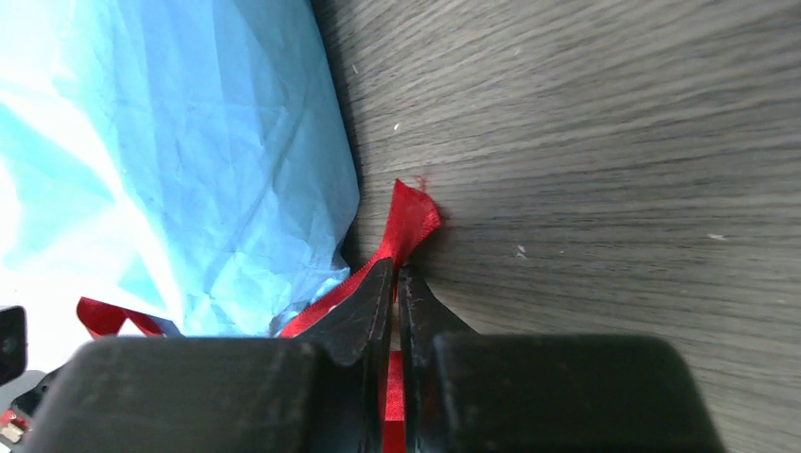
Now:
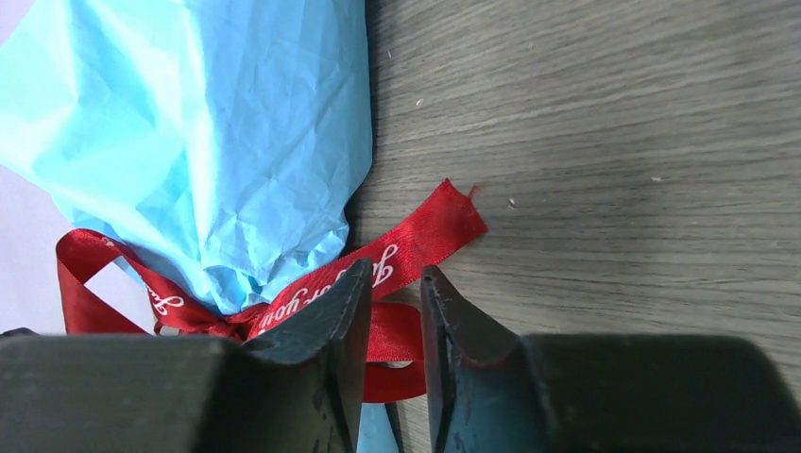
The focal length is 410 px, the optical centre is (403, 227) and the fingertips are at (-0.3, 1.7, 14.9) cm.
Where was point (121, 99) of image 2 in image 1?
[66, 183]
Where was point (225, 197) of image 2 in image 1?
[188, 282]
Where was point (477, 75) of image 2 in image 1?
[457, 93]
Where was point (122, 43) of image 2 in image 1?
[42, 131]
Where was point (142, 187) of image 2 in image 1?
[116, 267]
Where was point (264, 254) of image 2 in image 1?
[255, 321]
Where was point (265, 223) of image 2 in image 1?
[244, 294]
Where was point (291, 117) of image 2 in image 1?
[239, 184]
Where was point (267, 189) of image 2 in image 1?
[235, 262]
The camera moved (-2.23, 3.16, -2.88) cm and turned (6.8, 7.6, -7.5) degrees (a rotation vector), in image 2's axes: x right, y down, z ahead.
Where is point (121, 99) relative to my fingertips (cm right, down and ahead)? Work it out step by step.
Same point in image 1: (66, 183)
Lens distortion: small
With the camera's turn undone = (66, 183) rotated by (-6.8, -7.6, 7.5) degrees = (-24, 177)
Shift in x = -24 - 121 = -145 px
Pixels from centre = -24 - 403 = -427 px
Depth = (focal length * move right - pixels from centre * move ahead) / shift = (410 * (-2.23) - (-427) * (-2.88)) / (-145) = (-914.3 - 1229.76) / (-145) = -2144.06 / (-145) = 14.8 cm
Right of the camera = (x - centre x) * depth / focal length = (121 - 403) * 14.8 / 410 = -10.2 cm
Down from the camera = (y - centre y) * depth / focal length = (99 - 227) * 14.8 / 410 = -4.6 cm
Offset = (right, down, depth) - fingertips = (-10.2, -4.6, 14.8) - (-0.3, 1.7, 14.9) = (-9.9, -6.3, -0.1) cm
Between the fingers? no
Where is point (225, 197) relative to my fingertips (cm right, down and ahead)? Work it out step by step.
Same point in image 1: (188, 282)
Lens distortion: small
With the camera's turn undone = (188, 282) rotated by (-6.8, -7.6, 7.5) degrees = (98, 304)
Shift in x = 98 - 225 = -127 px
Pixels from centre = 98 - 403 = -305 px
Depth = (focal length * move right - pixels from centre * move ahead) / shift = (410 * (-2.23) - (-305) * (-2.88)) / (-127) = (-914.3 - 878.4) / (-127) = -1792.7 / (-127) = 14.1 cm
Right of the camera = (x - centre x) * depth / focal length = (225 - 403) * 14.1 / 410 = -6.1 cm
Down from the camera = (y - centre y) * depth / focal length = (197 - 227) * 14.1 / 410 = -1.0 cm
Offset = (right, down, depth) - fingertips = (-6.1, -1.0, 14.1) - (-0.3, 1.7, 14.9) = (-5.8, -2.7, -0.8) cm
Between the fingers? no
